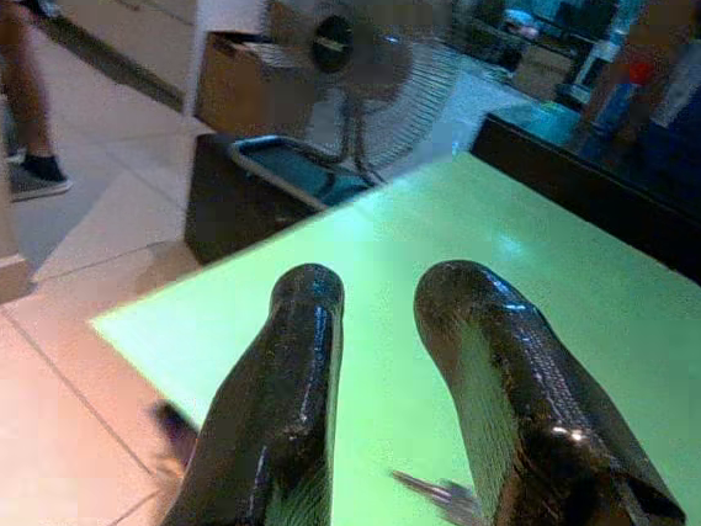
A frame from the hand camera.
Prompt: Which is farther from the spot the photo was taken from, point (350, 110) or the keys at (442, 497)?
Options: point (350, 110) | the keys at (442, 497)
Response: point (350, 110)

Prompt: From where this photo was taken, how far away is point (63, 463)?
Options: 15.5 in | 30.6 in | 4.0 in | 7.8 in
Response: 30.6 in

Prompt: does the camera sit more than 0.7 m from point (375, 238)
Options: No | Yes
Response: No

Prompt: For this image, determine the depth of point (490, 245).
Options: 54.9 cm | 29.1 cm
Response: 54.9 cm

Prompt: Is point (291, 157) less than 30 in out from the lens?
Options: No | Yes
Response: No

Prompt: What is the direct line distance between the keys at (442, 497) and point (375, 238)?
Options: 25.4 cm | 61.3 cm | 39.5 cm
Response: 25.4 cm

